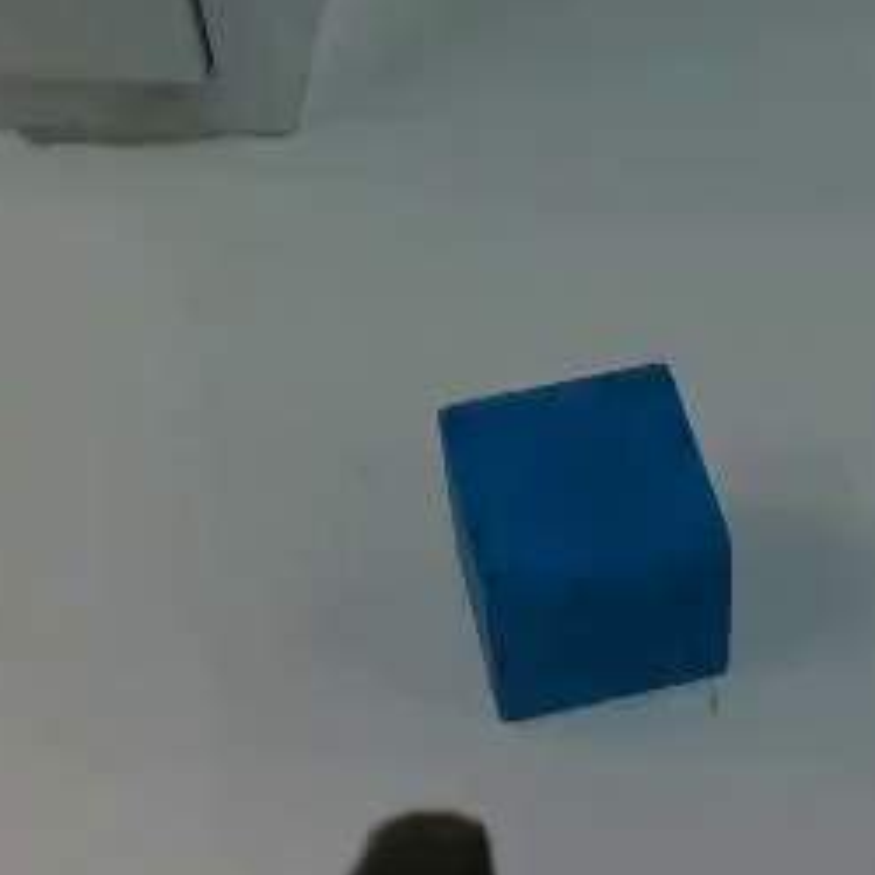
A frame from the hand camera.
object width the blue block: 2.0 inches.
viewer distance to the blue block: 16.0 inches.
